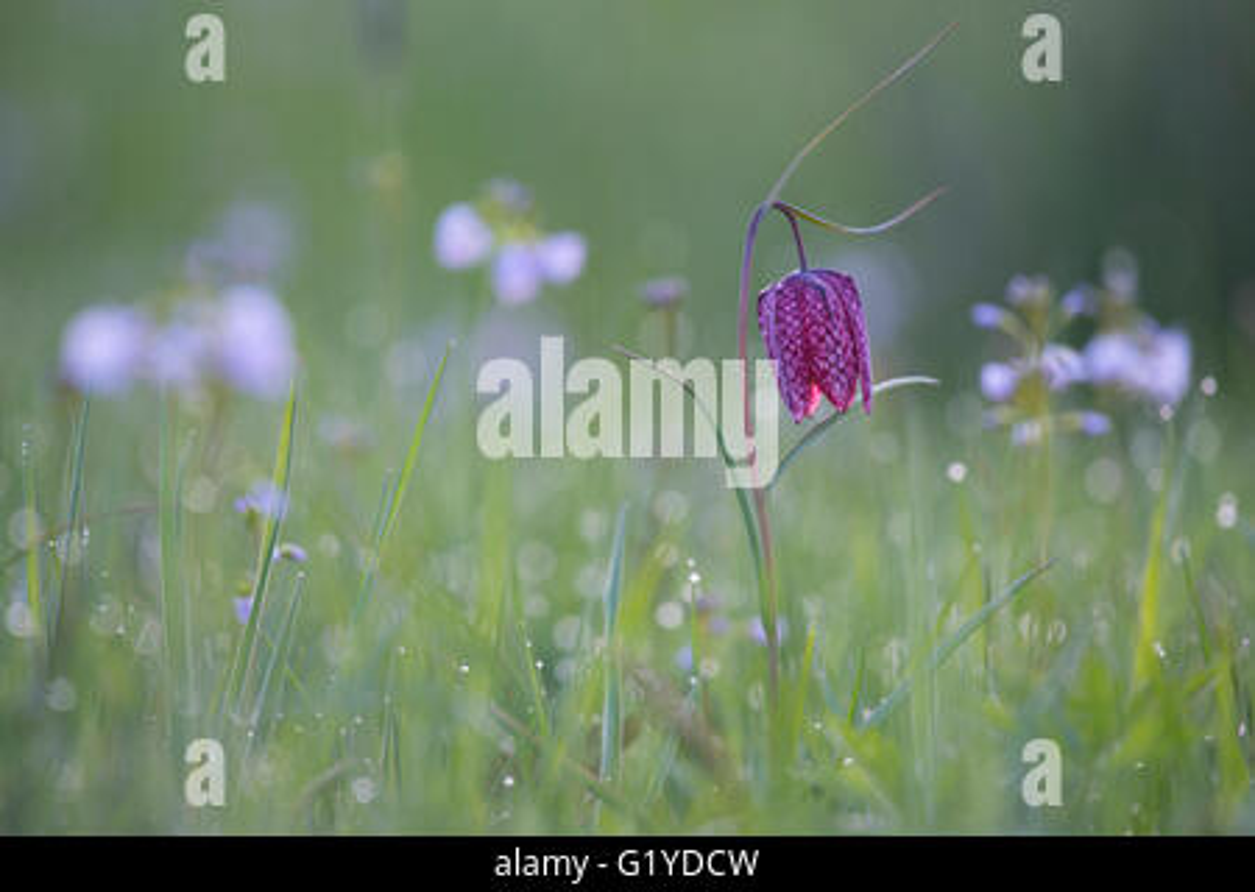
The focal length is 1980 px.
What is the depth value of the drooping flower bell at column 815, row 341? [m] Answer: 0.475 meters
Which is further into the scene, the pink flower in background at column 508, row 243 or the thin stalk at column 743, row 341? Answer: the pink flower in background
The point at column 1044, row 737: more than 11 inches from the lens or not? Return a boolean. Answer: true
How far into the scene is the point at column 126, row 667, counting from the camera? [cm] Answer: 48.6 centimeters
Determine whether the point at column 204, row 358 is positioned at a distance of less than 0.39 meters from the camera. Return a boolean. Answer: false
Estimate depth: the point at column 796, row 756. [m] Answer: 0.446 meters
